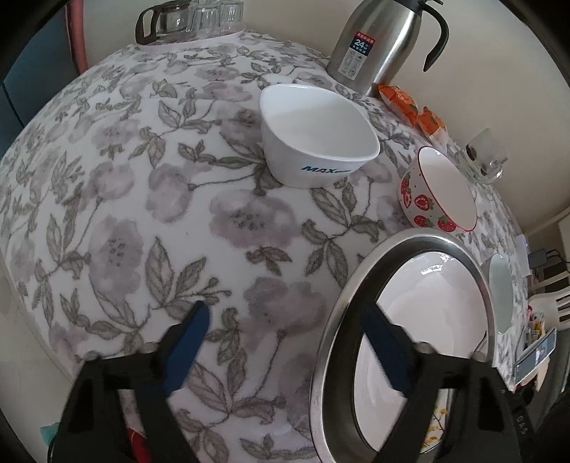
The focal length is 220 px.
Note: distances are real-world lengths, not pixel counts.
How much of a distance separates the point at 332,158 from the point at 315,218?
6.6 centimetres

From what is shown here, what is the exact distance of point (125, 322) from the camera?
0.134m

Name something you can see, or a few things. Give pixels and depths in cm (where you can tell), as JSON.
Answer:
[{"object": "wide steel dish", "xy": [331, 320], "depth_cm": 11.6}, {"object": "steel thermos jug", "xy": [377, 38]}, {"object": "strawberry bowl", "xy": [438, 188], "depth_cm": 24.4}, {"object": "floral-clothed table", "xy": [142, 177], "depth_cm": 17.4}, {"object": "white plate", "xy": [427, 303], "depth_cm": 16.6}]

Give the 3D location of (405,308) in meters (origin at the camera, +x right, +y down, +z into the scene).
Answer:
(0.106, 0.055, 0.163)

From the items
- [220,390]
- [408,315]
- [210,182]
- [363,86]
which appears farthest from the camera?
[363,86]

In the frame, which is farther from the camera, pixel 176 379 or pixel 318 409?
pixel 318 409

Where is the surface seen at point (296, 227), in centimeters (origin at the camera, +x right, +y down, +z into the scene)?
(1.1, -1.6, 19.4)

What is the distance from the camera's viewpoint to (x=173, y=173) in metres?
0.184

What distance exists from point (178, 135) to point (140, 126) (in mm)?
60

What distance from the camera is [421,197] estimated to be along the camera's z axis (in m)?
0.189

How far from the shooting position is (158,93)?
0.213m

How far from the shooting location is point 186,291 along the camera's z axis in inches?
6.13

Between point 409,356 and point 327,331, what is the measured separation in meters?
0.055

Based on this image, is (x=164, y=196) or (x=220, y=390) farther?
(x=164, y=196)

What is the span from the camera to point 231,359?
14.7 cm

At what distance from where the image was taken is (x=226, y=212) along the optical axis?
184mm

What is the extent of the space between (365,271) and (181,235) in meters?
0.144

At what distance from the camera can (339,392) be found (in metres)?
0.102
